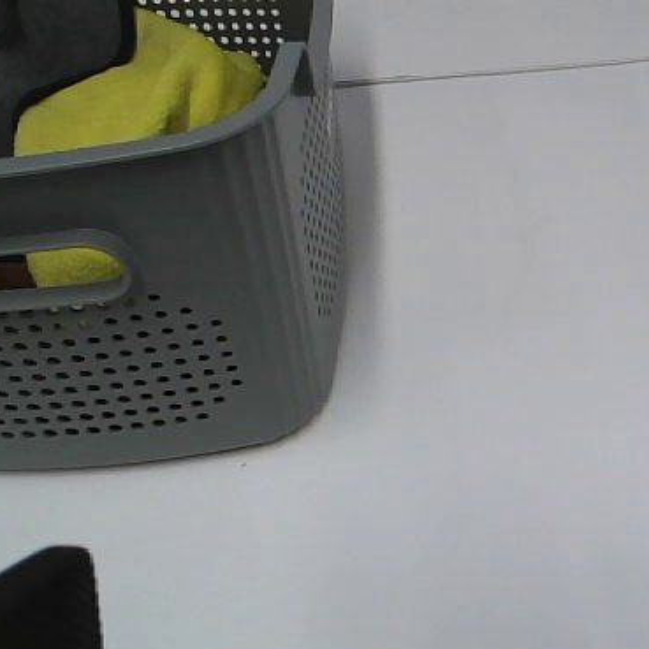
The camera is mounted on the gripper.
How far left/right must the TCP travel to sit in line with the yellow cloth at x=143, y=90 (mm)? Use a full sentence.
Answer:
Lining my fingers up with the yellow cloth at x=143, y=90 takes a sideways move of 161mm left.
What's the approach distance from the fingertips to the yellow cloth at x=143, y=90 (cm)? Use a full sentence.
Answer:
The approach-axis offset between the TCP and the yellow cloth at x=143, y=90 is 39.4cm.
